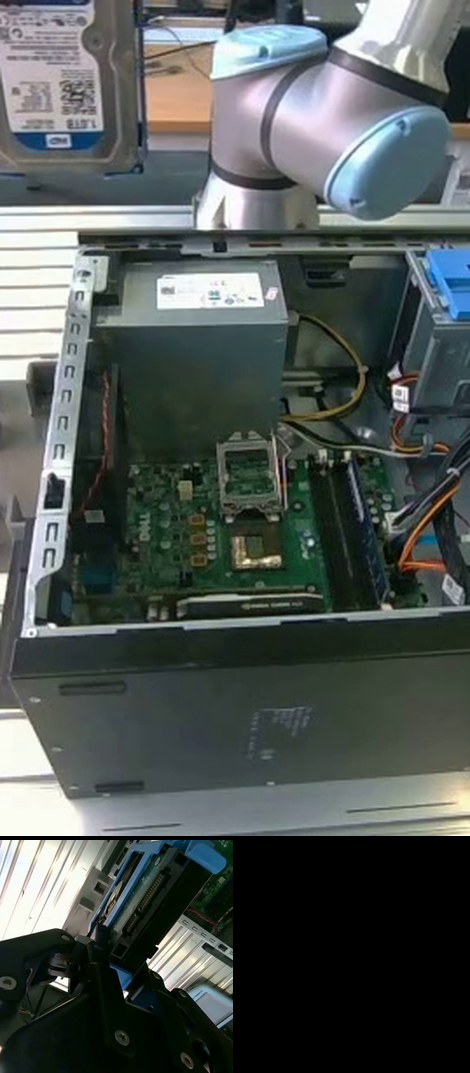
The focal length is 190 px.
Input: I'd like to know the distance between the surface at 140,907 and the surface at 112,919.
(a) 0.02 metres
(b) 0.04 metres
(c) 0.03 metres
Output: (b) 0.04 metres
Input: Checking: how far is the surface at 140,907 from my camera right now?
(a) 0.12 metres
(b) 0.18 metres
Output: (a) 0.12 metres
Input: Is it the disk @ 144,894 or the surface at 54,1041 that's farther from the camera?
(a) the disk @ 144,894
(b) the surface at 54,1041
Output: (a) the disk @ 144,894
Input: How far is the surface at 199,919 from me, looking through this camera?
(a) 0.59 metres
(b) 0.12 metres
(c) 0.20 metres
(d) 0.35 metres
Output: (d) 0.35 metres
